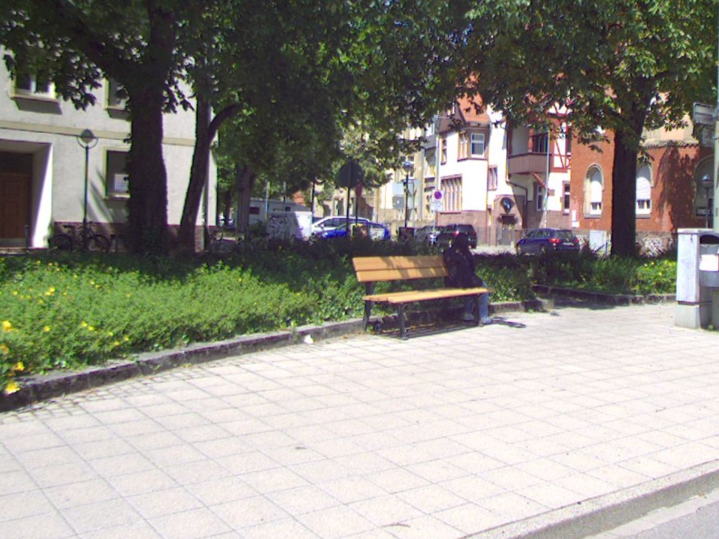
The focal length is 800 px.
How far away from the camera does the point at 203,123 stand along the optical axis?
29.7 meters

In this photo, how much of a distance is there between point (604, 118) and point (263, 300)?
10461 mm

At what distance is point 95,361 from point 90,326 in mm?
255

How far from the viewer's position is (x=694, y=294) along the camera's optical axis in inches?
421

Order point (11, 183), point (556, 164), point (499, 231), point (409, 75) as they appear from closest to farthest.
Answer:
point (409, 75) → point (11, 183) → point (556, 164) → point (499, 231)

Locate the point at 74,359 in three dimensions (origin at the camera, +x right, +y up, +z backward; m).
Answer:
(-2.12, -0.65, -6.20)

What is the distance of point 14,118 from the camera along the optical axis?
26.1 meters

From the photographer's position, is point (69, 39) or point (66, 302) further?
point (69, 39)

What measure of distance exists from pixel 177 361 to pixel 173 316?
1.66ft

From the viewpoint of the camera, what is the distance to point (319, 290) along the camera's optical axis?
30.6 feet

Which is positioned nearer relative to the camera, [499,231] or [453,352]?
[453,352]

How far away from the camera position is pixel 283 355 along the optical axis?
7.39 meters

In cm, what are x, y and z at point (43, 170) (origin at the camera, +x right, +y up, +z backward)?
(-1037, 315, -2707)

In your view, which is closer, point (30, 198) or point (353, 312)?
point (353, 312)

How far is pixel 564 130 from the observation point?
16.4m

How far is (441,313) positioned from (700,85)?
9.96 m

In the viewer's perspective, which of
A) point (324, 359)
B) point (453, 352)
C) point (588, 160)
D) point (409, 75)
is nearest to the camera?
point (324, 359)

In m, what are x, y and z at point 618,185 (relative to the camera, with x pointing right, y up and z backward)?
(6.49, 2.02, -19.58)

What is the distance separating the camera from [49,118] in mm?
26849

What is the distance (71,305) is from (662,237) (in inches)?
1292

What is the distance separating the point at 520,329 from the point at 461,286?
2.98 ft

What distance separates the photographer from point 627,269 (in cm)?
1432

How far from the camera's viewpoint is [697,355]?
8402 mm
